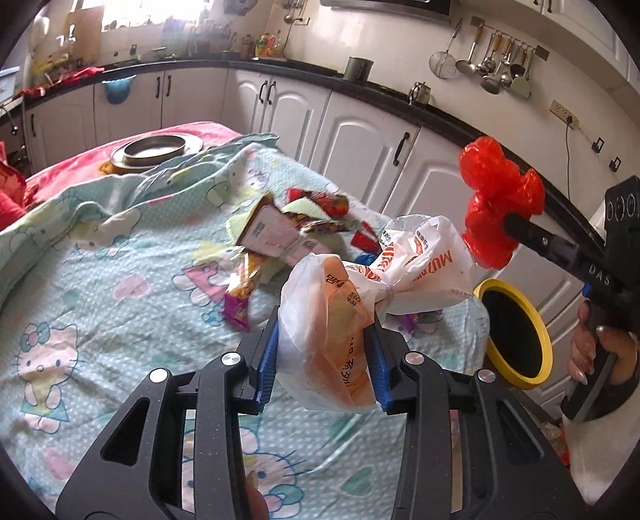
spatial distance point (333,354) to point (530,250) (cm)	81.7
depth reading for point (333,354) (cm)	9.3
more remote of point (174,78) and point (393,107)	point (174,78)
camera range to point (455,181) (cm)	67.7
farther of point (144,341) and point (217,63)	point (217,63)
